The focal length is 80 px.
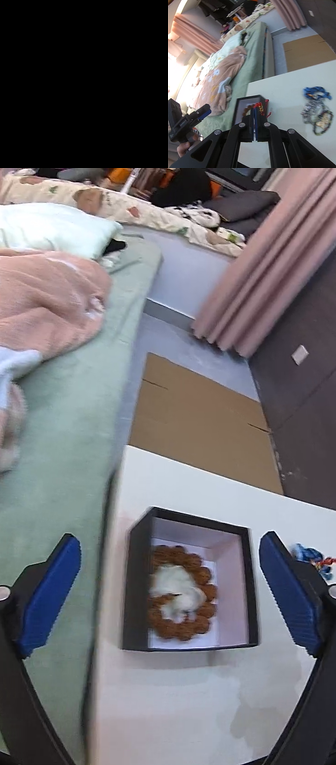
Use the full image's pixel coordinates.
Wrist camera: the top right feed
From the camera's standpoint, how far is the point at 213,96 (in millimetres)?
428

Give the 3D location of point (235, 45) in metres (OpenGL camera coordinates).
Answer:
(-0.172, 0.399, -0.753)

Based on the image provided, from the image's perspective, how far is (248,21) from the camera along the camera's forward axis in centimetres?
125.2

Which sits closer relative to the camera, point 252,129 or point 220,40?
point 252,129

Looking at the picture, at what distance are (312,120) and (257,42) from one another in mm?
734

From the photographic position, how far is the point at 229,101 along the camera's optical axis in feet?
1.42

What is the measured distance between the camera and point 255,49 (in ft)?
2.02

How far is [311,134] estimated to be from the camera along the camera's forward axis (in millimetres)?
131

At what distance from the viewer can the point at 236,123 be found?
0.844 feet

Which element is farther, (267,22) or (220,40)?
(220,40)

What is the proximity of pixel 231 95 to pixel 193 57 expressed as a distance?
7.854 ft

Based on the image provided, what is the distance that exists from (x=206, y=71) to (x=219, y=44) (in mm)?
985

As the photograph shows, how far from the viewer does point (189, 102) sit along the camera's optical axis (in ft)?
4.05

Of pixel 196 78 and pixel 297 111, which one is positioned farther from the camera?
pixel 196 78

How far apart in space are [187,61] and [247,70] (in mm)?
2290

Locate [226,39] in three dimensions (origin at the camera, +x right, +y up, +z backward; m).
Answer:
(-0.646, 1.128, -1.691)

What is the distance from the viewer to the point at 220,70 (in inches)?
21.99

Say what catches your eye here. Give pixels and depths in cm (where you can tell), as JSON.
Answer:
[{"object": "blue bracelet", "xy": [316, 91]}, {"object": "red cord bracelet", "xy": [259, 105]}, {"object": "white table", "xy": [285, 93], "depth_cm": 25.1}]
